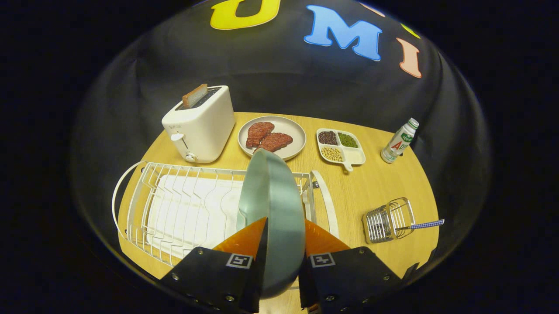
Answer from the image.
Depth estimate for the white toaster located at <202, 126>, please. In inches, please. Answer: About 10 inches.
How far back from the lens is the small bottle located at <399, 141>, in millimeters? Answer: 333 millimeters from the camera.
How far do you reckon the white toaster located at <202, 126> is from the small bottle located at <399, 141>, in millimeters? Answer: Just about 540 millimeters.
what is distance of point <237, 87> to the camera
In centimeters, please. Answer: Approximately 52 centimeters.
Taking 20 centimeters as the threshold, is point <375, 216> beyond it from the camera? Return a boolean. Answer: true
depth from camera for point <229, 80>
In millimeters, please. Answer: I'd say 490 millimeters.
